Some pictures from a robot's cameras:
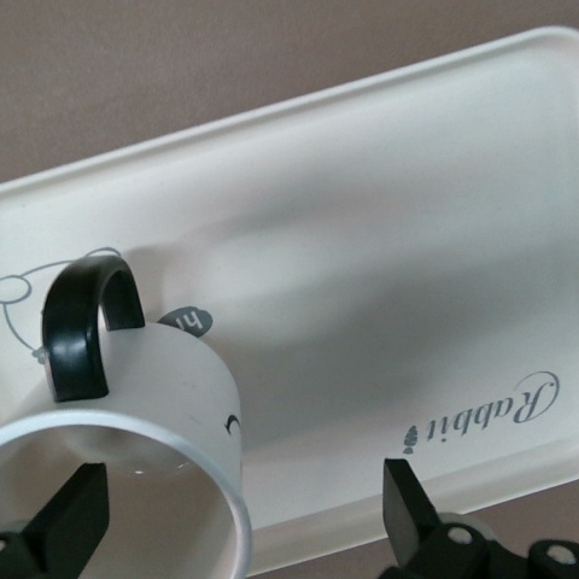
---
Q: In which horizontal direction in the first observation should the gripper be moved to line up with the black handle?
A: left
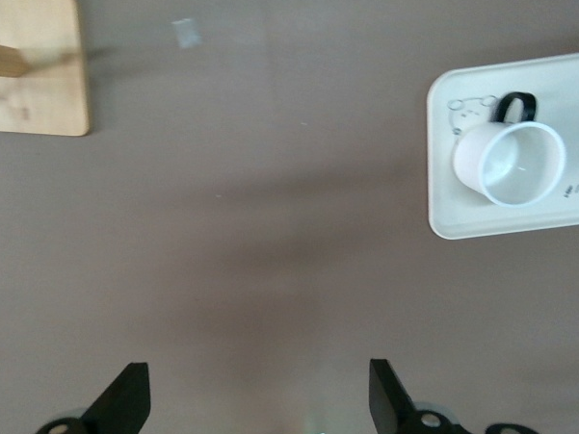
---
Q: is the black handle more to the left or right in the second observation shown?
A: right
